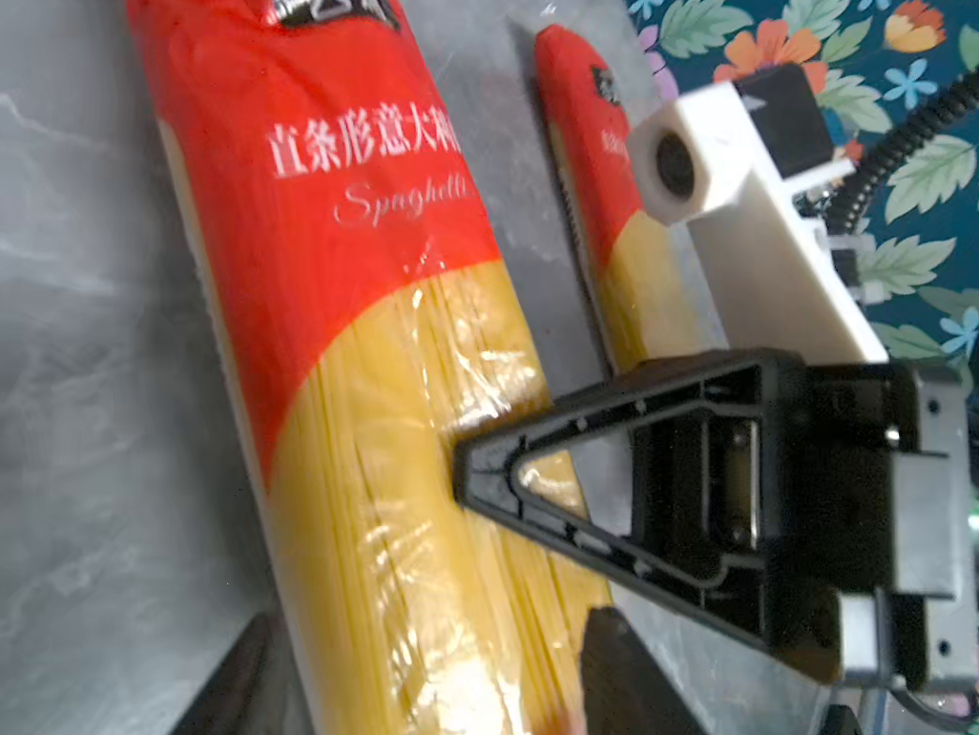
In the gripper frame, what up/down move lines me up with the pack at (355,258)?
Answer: up 24 millimetres
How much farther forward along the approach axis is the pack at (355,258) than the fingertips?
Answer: 78 millimetres
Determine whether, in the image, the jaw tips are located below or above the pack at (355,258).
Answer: below
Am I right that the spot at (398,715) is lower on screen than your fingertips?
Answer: yes
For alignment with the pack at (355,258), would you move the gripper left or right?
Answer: left
